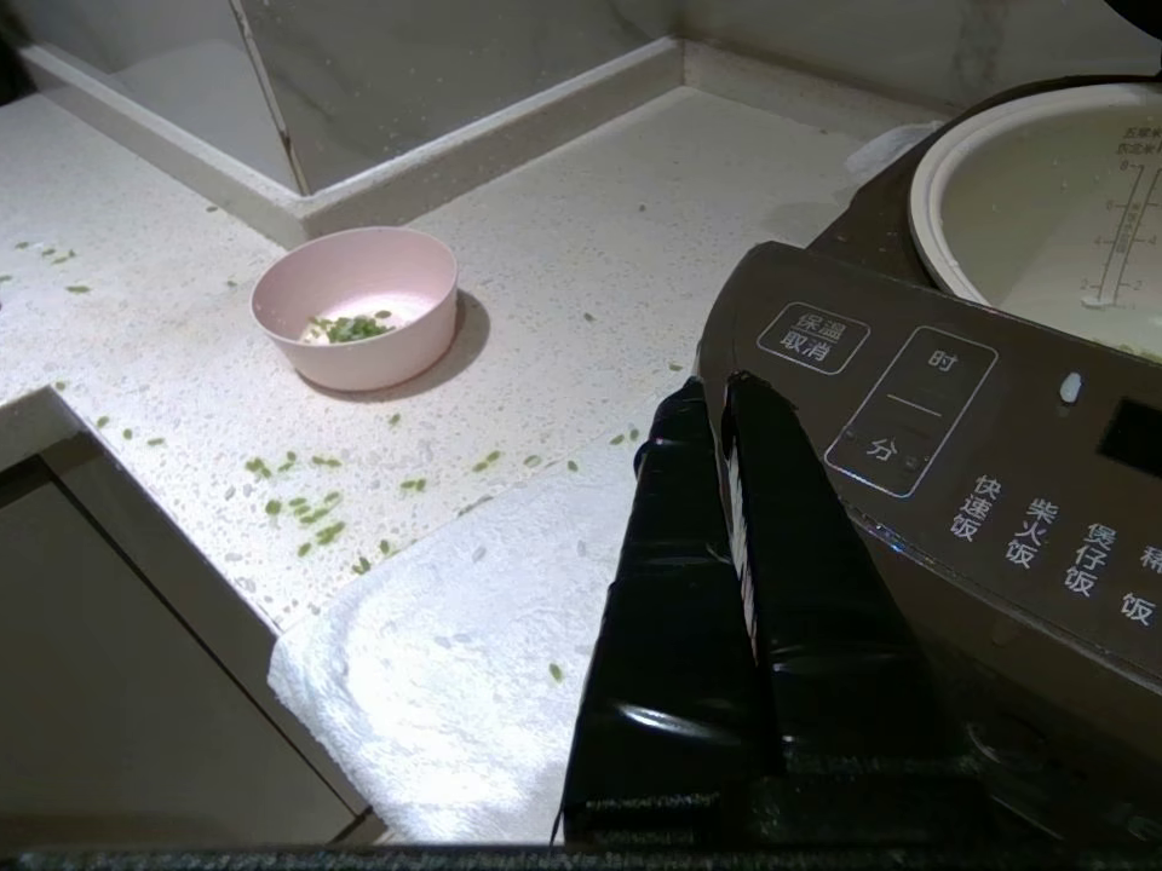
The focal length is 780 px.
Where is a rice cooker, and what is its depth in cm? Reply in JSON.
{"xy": [1150, 506], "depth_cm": 14.1}
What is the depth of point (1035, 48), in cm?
55.1
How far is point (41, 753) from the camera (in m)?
0.604
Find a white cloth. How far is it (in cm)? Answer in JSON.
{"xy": [413, 679], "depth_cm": 32.2}
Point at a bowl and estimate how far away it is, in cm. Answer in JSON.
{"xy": [375, 274], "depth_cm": 50.2}
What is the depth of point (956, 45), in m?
0.585
